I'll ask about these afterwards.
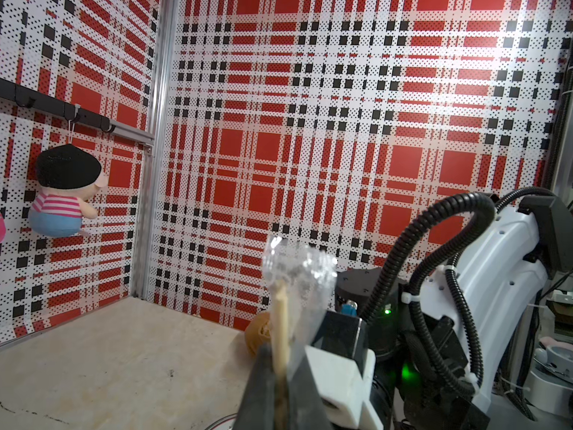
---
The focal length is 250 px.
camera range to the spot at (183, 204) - 76 centimetres.
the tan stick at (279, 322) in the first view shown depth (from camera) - 7 centimetres.
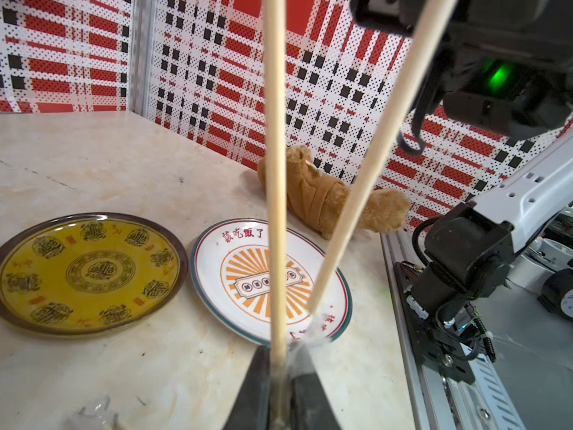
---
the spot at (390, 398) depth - 25 centimetres.
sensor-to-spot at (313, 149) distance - 65 centimetres.
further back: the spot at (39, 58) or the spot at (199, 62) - The spot at (199, 62).
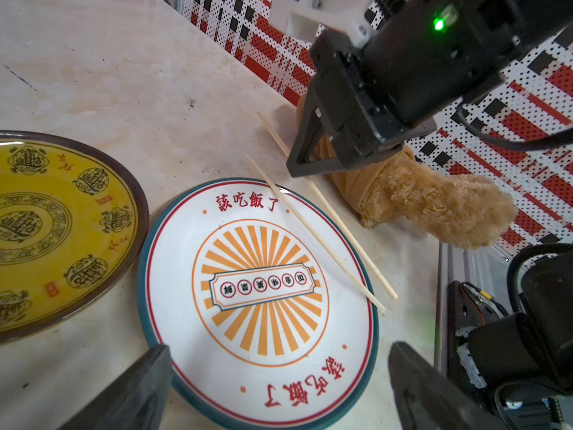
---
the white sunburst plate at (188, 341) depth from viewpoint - 16 centimetres.
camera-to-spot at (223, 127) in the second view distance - 68 centimetres.
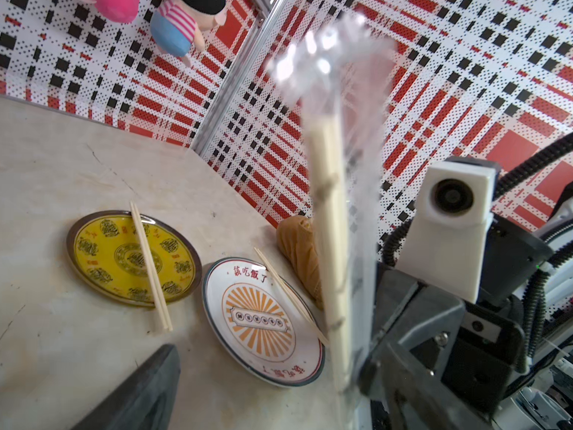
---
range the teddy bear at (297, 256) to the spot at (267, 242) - 10 centimetres.
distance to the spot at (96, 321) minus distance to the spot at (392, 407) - 14 centimetres.
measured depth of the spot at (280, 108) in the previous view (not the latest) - 44 centimetres.
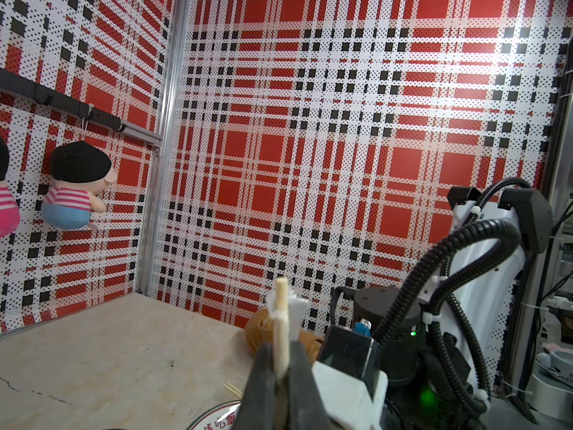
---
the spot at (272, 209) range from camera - 72 centimetres.
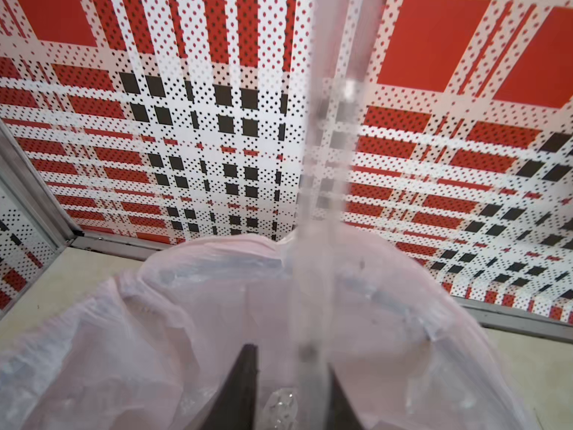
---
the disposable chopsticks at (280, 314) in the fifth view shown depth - 7 centimetres.
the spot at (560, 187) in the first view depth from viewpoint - 54 centimetres.
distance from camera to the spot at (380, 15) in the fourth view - 65 centimetres.
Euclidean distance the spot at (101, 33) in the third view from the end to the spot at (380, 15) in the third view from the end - 65 centimetres.
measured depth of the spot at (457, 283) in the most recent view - 46 centimetres.
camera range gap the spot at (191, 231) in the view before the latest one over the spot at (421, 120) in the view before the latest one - 15 centimetres.
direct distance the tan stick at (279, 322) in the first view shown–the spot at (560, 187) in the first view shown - 75 centimetres.
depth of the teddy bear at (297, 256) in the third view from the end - 53 centimetres.
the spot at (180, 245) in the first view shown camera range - 77 centimetres.
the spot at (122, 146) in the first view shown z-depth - 67 centimetres.
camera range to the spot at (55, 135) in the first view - 52 centimetres.
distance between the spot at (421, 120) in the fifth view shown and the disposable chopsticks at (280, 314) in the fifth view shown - 70 centimetres.
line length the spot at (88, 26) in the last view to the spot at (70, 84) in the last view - 8 centimetres.
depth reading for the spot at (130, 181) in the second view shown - 38 centimetres.
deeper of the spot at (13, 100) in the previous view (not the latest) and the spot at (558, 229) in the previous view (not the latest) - The spot at (558, 229) in the previous view (not the latest).
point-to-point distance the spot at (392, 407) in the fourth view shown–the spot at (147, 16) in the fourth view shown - 73 centimetres.
